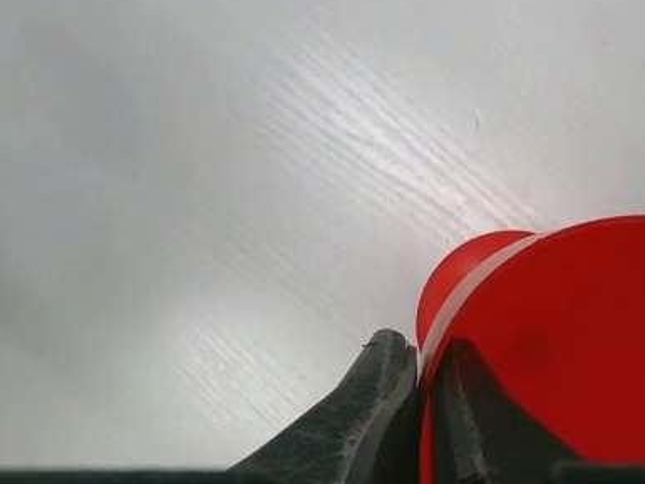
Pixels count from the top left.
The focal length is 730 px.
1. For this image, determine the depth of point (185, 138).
approx. 35.2 cm
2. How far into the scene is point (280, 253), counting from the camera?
approx. 33.9 cm
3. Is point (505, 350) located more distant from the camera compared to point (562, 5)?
no
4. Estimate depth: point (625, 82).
approx. 31.0 cm
